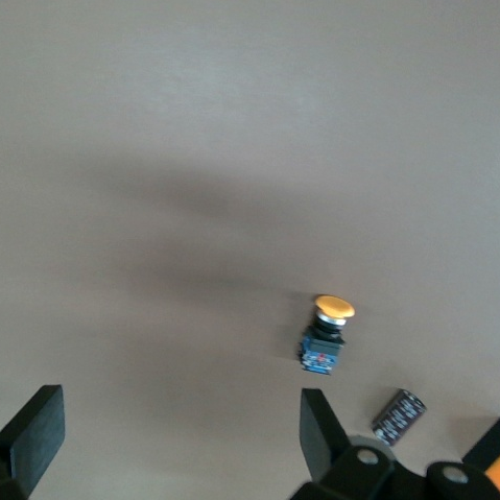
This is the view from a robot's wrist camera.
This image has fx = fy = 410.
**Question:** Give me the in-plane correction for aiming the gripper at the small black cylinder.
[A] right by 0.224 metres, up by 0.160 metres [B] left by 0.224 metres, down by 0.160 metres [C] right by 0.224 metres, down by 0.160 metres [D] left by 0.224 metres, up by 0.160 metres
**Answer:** C

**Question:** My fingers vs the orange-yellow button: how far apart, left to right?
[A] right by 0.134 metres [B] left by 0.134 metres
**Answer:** A

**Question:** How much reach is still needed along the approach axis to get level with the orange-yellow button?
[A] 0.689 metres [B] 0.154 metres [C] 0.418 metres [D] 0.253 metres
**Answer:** D

